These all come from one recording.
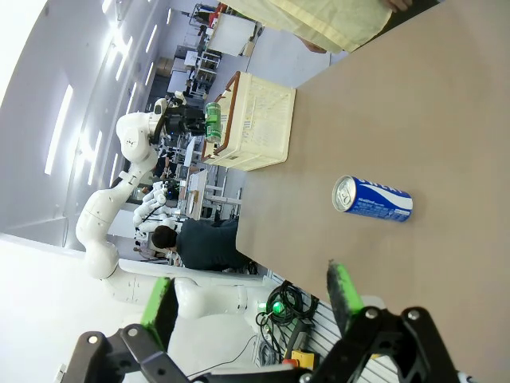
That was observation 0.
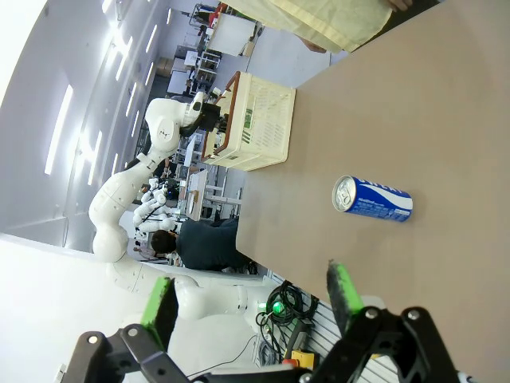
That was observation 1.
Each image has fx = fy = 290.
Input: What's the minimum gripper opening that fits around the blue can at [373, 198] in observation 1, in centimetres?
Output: 5.0 centimeters.
